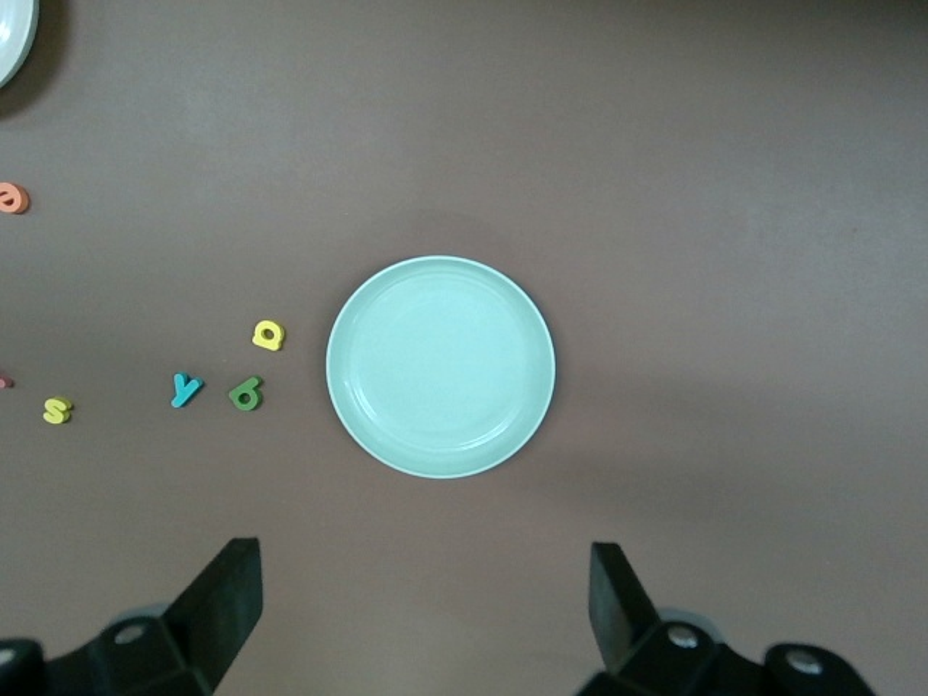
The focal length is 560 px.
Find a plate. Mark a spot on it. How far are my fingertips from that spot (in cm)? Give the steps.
Where the fingertips would meet: at (430, 554), depth ≈ 16.4 cm
Plate: at (440, 358), depth ≈ 50.4 cm
Forward = object depth − fingertip depth = 50.4 − 16.4 = 34.0 cm
Right of the fingertips ≈ -1.4 cm
Down from the fingertips ≈ -5.2 cm
Distance = √(forward² + right² + down²) = √(34.0² + (-1.4)² + (-5.2)²) = 34.4 cm
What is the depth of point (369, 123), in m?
0.470
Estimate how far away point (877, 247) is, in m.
0.478
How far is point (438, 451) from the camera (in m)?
0.518
